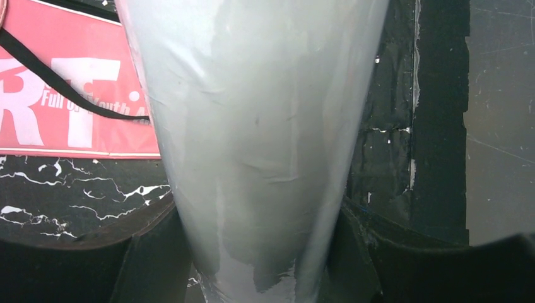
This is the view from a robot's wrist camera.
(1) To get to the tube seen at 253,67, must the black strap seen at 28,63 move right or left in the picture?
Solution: right
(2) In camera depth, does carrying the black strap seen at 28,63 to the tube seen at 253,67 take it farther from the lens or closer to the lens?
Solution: closer
